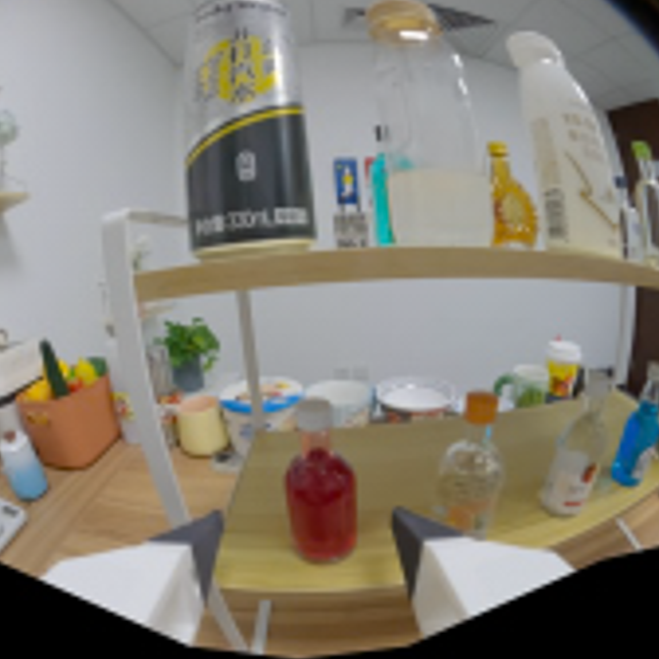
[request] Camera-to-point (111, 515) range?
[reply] around 0.372m
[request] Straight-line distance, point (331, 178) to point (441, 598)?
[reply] around 1.974m
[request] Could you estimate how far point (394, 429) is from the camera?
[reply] around 0.322m
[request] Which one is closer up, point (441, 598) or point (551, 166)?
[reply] point (441, 598)
